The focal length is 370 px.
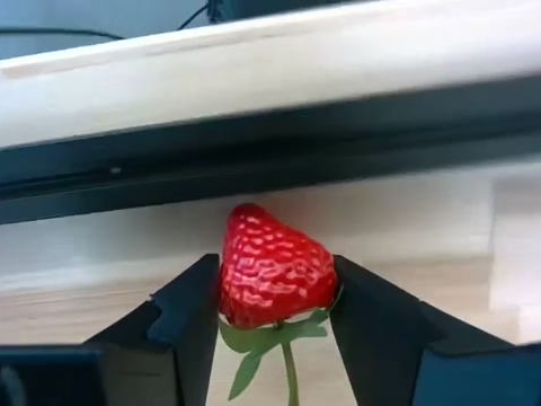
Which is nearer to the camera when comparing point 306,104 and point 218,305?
point 218,305

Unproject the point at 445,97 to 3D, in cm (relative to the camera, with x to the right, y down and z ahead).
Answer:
(6.0, -3.6, 13.0)

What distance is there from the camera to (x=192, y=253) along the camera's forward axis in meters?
0.14

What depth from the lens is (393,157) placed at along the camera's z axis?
0.438ft

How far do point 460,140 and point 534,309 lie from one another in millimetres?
88

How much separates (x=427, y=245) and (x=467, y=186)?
27 mm

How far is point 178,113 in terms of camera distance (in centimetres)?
13.1

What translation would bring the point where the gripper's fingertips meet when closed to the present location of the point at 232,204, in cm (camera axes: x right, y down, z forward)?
(-1.5, -1.9, 3.3)

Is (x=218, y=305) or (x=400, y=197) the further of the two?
(x=400, y=197)

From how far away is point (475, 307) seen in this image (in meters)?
0.16

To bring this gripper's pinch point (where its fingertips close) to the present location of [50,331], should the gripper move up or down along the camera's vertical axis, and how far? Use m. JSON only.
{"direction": "down", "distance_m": 0.036}

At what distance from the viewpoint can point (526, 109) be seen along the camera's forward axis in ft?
0.44

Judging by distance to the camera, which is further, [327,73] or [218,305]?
[327,73]

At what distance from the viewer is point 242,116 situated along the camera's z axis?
5.31 inches

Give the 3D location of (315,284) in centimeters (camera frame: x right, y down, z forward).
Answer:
(1.1, 2.1, 9.6)

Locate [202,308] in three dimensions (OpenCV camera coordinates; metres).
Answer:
(-0.014, 0.022, 0.074)

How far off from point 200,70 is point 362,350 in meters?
0.11

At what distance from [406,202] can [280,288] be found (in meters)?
0.08

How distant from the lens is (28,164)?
0.418 feet

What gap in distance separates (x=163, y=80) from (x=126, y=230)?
0.198 ft

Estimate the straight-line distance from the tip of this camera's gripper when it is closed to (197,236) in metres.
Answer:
0.05

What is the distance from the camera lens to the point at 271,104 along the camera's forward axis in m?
0.13

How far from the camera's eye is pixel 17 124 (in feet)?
0.42

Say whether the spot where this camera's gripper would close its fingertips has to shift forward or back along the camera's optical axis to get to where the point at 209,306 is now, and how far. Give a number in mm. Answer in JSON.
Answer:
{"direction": "back", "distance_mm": 29}

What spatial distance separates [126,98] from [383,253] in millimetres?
118
